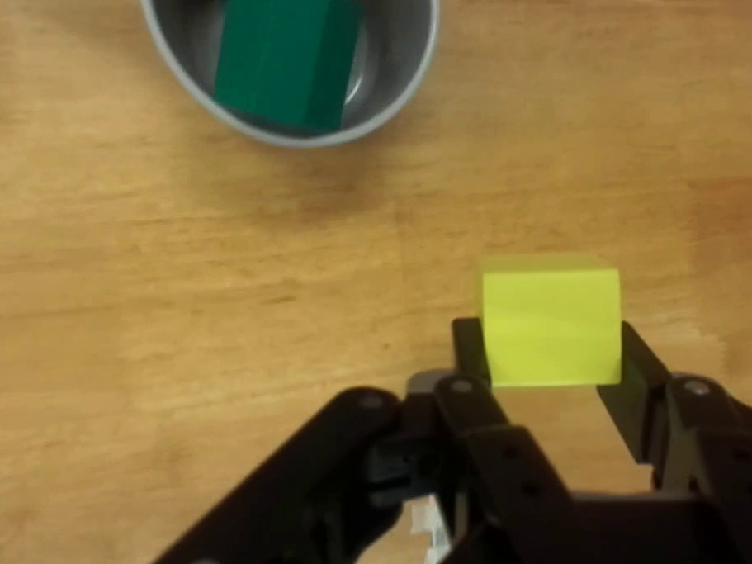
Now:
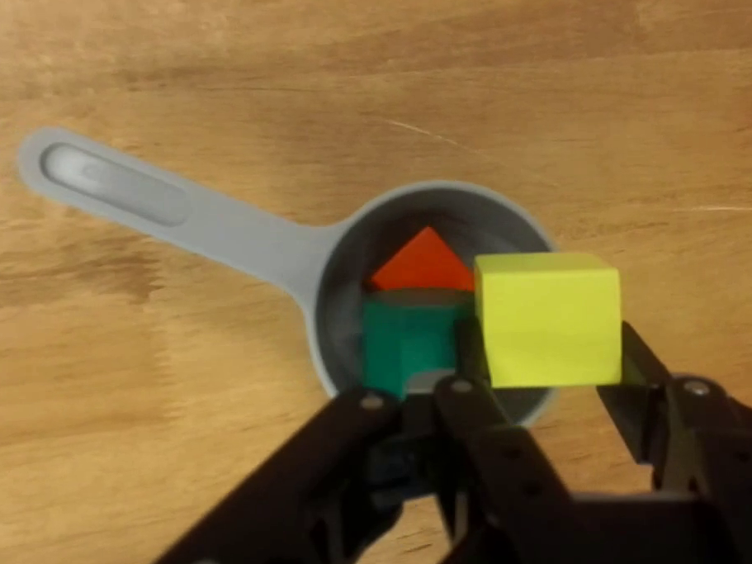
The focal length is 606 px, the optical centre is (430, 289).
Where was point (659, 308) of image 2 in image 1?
[552, 93]
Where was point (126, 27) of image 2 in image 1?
out of view
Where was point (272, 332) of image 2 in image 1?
[133, 48]
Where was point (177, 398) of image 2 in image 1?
[22, 102]
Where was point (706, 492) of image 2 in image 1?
on the gripper
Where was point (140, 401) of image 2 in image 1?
out of view
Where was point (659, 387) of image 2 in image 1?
on the gripper
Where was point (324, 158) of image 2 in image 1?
out of view
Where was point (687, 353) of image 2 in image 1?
[577, 144]
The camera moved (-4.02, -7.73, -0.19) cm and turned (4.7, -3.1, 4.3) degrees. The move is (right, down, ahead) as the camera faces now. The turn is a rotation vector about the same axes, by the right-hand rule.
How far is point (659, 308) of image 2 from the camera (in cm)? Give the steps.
Same point in image 1: (552, 93)
Lens distortion: small
With the camera's turn undone = (552, 93) rotated by (-4.7, 3.1, -4.3) degrees = (570, 135)
Parallax in y = 135 - 308 = -173 px
Pixels from centre = 135 - 289 = -154 px
Depth = (focal length × move down - pixels from centre × move ahead) / parallax = (606 × (-7.73) - (-154) × (-0.19)) / (-173) = (-4684.38 - 29.26) / (-173) = -4713.64 / (-173) = 27.2 cm
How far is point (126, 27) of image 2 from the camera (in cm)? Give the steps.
Same point in image 1: out of view, so can't triangulate
Depth ≈ 22.0 cm
